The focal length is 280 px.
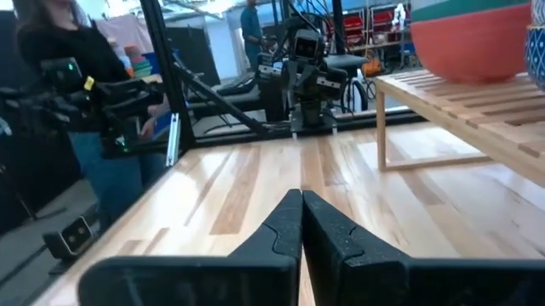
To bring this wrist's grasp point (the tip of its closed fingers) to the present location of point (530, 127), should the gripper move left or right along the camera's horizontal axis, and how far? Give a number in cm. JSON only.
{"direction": "right", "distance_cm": 15.4}

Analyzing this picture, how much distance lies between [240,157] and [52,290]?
413 millimetres

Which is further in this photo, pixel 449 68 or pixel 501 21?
pixel 449 68

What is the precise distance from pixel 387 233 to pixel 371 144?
30.1 cm

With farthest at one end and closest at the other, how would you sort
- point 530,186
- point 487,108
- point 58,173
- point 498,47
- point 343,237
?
point 58,173 → point 530,186 → point 498,47 → point 487,108 → point 343,237

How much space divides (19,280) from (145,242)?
2.147 m

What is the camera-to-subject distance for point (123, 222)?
471 millimetres

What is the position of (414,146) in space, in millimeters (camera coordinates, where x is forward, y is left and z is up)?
(567, -287, 15)

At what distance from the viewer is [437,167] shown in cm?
48.2

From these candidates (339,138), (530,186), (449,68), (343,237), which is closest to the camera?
(343,237)

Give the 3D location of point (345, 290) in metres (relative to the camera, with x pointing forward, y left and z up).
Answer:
(0.058, -0.015, -0.029)

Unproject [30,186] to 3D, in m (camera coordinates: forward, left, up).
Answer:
(2.549, 2.292, -0.306)

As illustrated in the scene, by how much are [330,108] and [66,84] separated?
72.4cm

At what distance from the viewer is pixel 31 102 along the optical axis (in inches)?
26.56

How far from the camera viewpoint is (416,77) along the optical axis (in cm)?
37.9

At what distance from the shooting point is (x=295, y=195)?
0.331 feet

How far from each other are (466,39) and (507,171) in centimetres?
29.0

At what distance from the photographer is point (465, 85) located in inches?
11.86

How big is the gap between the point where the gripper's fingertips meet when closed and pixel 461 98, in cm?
23.8

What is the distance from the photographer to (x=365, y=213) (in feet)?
1.281

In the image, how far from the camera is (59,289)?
33.6cm

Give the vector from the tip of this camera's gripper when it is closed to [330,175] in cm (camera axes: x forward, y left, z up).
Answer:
(39.8, -9.1, -2.1)

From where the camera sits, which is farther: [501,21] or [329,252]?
[501,21]

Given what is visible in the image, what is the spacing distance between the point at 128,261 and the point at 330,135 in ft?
2.240

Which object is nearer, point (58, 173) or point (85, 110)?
point (85, 110)

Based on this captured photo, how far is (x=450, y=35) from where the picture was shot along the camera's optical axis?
0.277m

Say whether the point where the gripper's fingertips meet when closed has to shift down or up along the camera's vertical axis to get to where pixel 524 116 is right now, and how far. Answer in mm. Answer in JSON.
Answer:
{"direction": "up", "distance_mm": 45}
